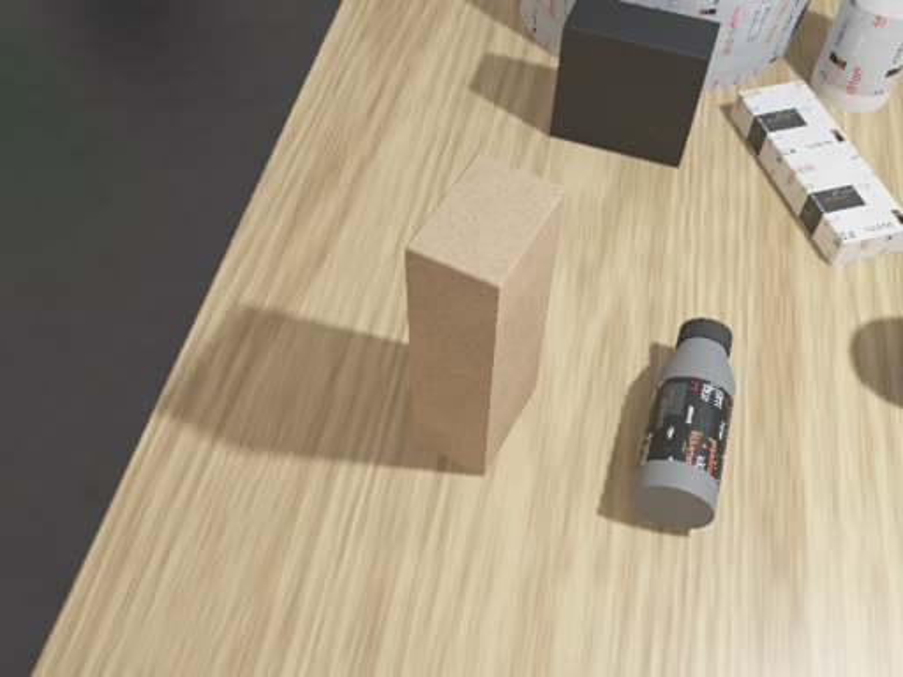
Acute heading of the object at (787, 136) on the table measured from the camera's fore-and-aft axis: 16 deg
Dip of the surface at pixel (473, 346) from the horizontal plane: 90 deg
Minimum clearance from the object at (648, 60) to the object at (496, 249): 19.8 cm
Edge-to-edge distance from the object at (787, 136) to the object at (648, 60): 3.5 cm
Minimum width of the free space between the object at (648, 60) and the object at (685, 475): 15.3 cm
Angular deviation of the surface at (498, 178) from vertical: 90 deg
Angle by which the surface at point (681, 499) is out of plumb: 1 deg
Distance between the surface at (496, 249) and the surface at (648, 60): 26.4 cm
